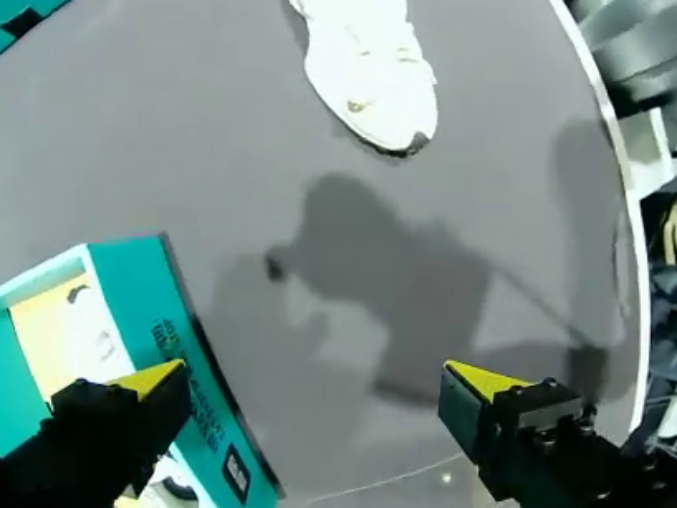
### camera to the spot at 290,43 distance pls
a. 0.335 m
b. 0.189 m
a

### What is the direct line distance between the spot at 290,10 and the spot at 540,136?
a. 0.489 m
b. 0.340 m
b

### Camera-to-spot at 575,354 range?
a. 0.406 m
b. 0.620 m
a

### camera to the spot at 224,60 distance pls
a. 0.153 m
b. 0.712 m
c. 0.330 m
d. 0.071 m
c

